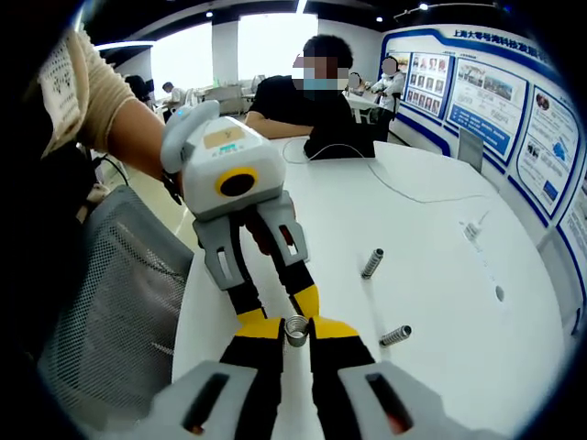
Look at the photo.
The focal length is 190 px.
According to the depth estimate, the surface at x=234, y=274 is 143 millimetres from the camera.
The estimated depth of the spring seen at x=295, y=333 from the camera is 114 millimetres.
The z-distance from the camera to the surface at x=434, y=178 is 513 millimetres.
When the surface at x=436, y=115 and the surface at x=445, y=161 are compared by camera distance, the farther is the surface at x=436, y=115.
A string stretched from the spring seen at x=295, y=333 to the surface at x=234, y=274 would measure 65 millimetres.
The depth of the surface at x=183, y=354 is 171 millimetres.
